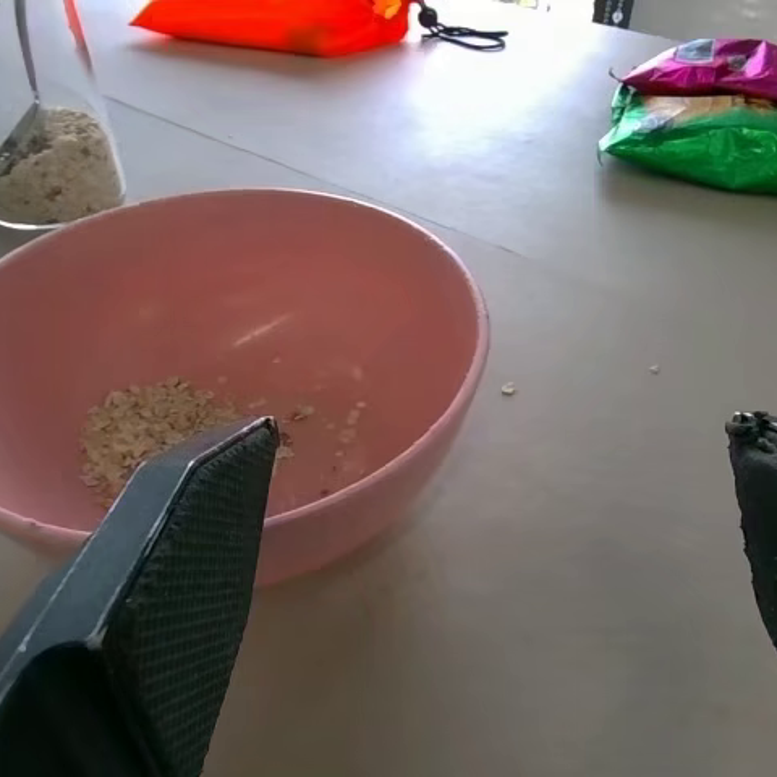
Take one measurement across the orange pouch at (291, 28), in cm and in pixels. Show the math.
Real size ~ 22.0 cm
Endpoints: (144, 28), (407, 28)
Size in the image = 407 - 144 = 263 px
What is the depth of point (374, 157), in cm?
35.5
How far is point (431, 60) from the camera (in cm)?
48.8
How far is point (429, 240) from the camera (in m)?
0.188
